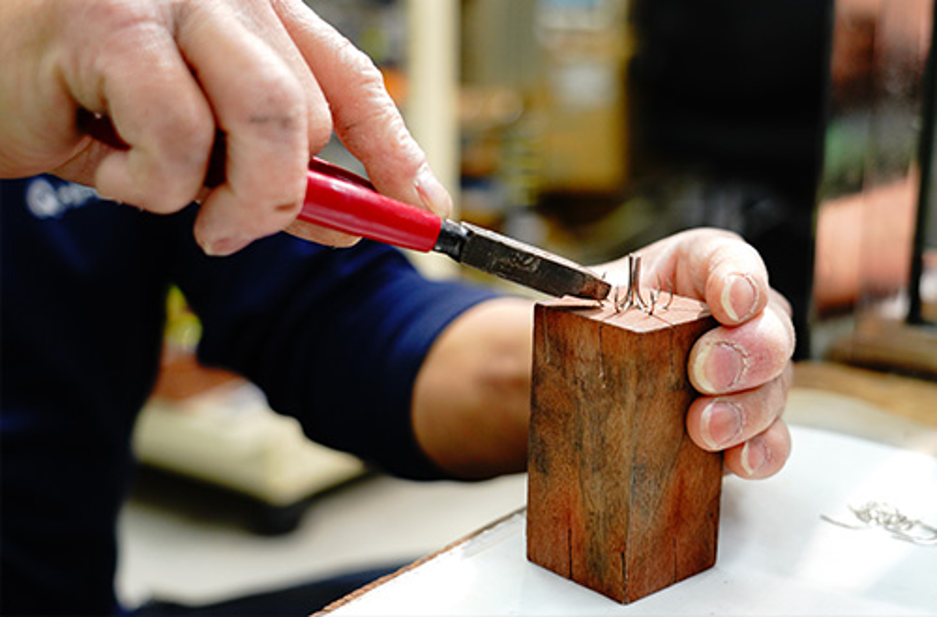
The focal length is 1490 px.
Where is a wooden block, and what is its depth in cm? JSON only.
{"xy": [617, 451], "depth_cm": 46.6}
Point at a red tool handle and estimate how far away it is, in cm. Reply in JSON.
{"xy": [327, 199], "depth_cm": 43.9}
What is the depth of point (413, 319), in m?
0.678
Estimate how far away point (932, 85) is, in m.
0.634
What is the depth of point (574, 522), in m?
0.482
